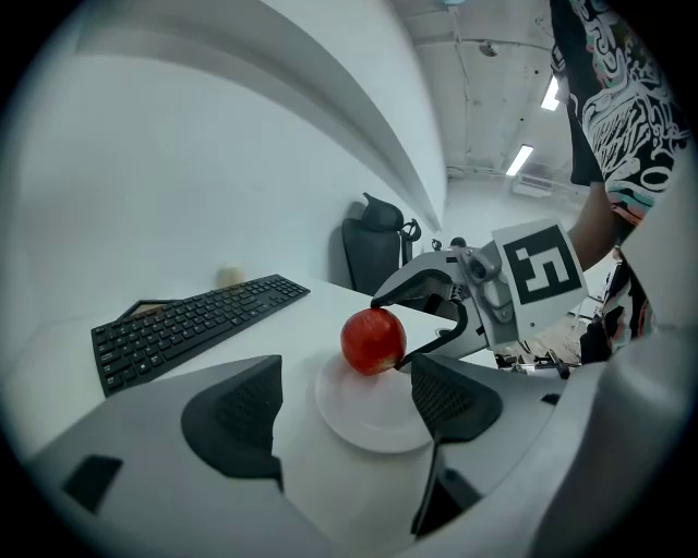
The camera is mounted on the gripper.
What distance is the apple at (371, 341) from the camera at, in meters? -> 0.158
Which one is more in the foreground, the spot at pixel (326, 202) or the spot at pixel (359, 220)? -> spot at pixel (326, 202)
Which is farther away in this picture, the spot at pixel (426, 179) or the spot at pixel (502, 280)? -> spot at pixel (426, 179)
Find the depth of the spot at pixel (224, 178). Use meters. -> 0.317
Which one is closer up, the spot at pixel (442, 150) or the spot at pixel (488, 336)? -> spot at pixel (488, 336)
